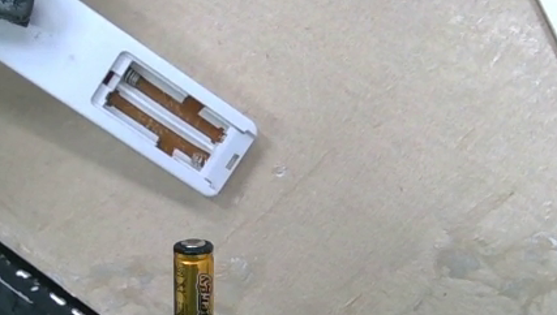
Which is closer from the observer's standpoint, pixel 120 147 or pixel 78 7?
pixel 78 7

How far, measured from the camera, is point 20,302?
0.787 feet

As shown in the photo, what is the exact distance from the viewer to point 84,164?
248mm

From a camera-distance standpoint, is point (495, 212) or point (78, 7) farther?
point (495, 212)

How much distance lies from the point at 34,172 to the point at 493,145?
19.6 centimetres

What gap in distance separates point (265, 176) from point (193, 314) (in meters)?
0.117

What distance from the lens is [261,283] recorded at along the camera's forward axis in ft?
0.774

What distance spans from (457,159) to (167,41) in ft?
0.430

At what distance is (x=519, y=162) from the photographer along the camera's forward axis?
0.772ft

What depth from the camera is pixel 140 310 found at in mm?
238

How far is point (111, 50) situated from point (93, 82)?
0.013m

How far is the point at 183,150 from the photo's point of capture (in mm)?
223

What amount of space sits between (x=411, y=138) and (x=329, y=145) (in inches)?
1.28

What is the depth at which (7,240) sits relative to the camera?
246 millimetres

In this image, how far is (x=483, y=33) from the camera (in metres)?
0.243

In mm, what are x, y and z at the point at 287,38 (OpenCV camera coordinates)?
(3, -49, 248)

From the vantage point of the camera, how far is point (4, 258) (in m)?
0.244

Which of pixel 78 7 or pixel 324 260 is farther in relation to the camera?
pixel 324 260

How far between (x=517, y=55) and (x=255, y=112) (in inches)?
4.12

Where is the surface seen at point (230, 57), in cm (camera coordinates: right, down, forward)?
(-2.2, -4.2, 24.9)

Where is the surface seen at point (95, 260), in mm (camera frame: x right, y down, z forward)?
(-82, 46, 242)
